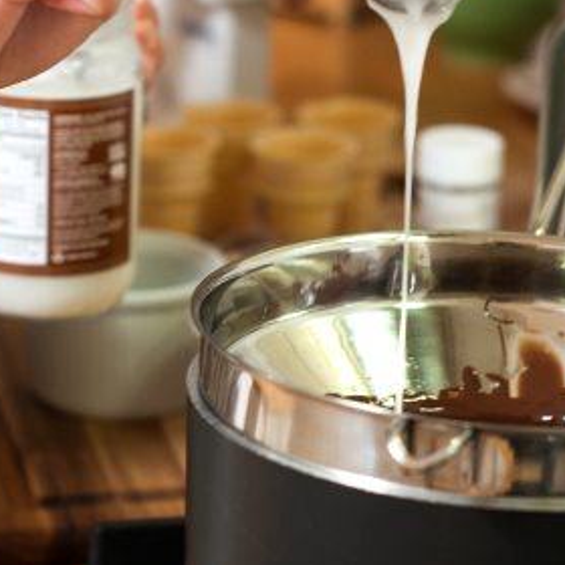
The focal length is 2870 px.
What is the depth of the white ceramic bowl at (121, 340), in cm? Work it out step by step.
Opposite edges: (27, 383), (224, 254)
Physical span ≈ 10.1 cm
Span in pixels = sqrt((224 - 27)^2 + (383 - 254)^2) = 235 px
Depth = focal length * physical span / span in pixels = 2870 * 10.1 / 235 = 123.3 cm
